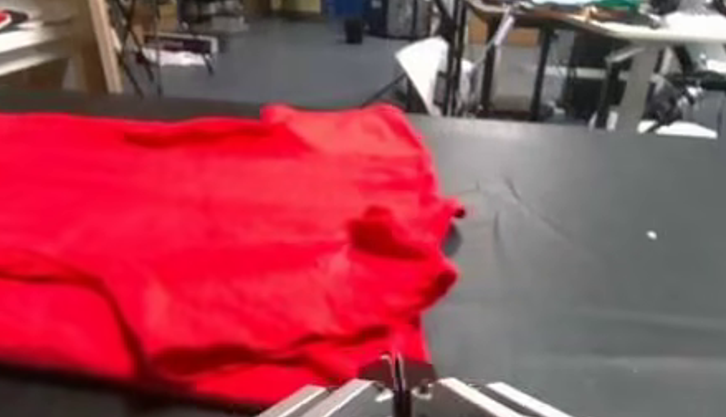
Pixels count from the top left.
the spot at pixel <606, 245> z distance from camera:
14 inches
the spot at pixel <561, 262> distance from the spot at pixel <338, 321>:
6 inches
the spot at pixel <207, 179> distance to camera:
16 inches
